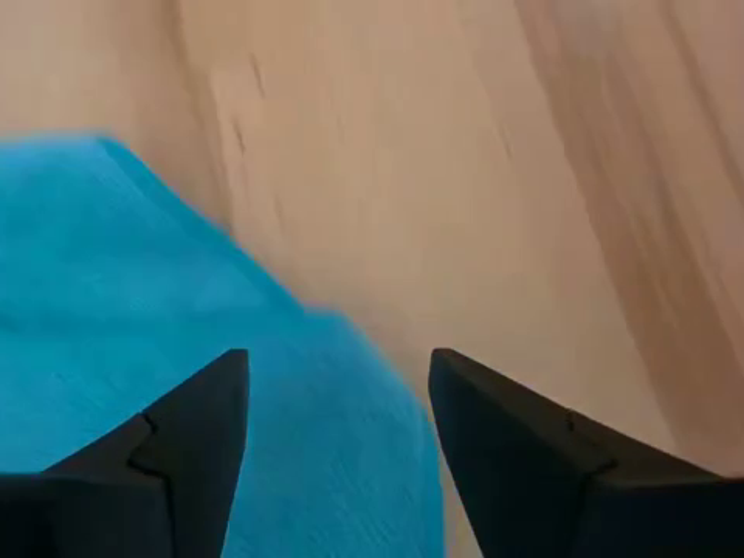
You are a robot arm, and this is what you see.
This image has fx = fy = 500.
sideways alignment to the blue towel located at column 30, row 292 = Left 9.6 cm.
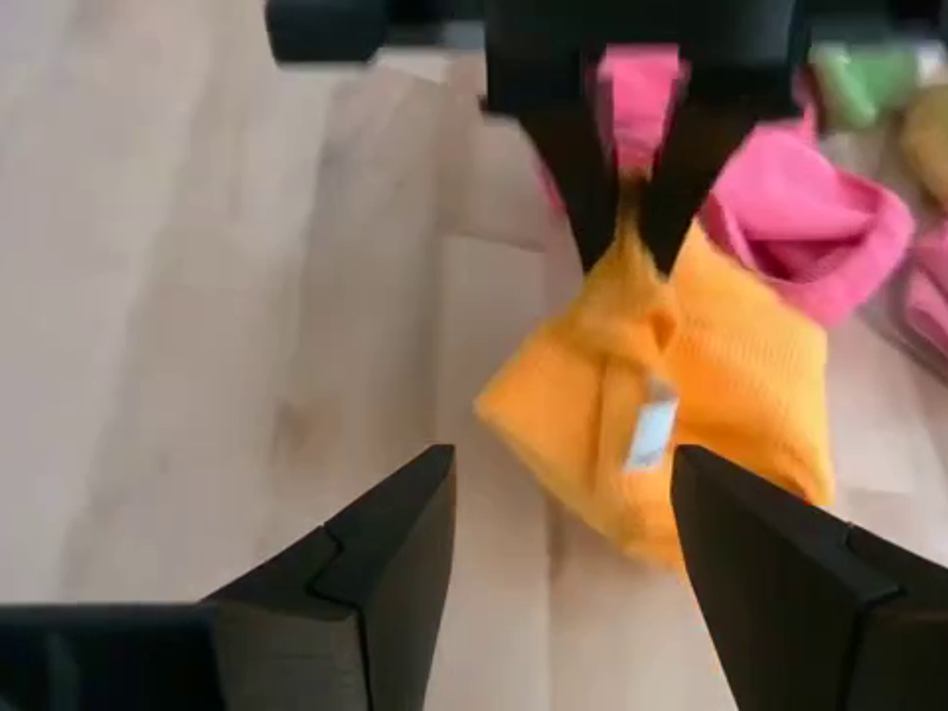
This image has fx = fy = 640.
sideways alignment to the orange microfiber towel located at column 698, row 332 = Right 4.3 cm.
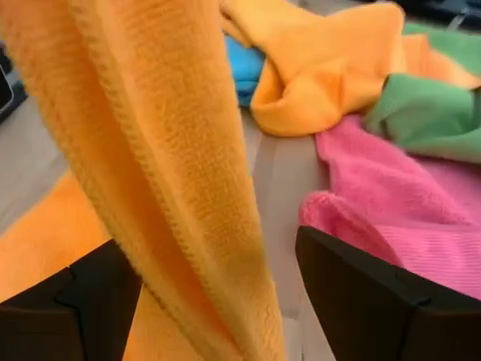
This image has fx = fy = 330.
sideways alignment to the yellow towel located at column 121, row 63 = Left 2.5 cm.
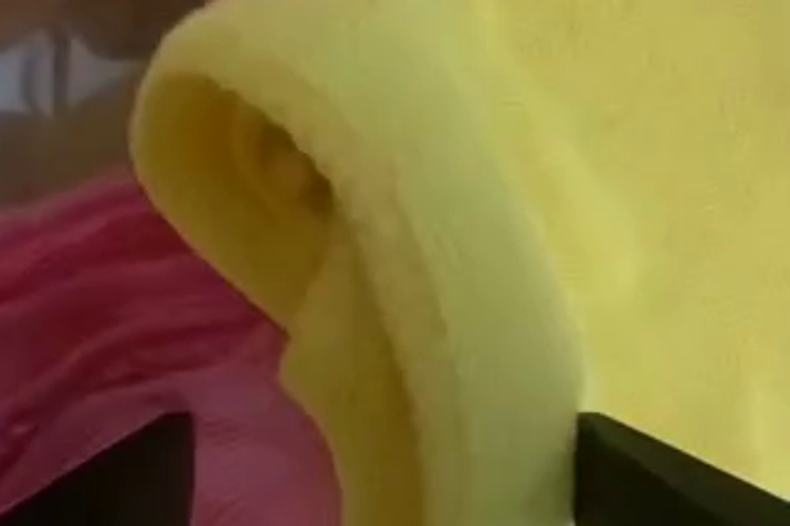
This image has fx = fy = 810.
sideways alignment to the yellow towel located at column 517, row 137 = Right 1.9 cm.
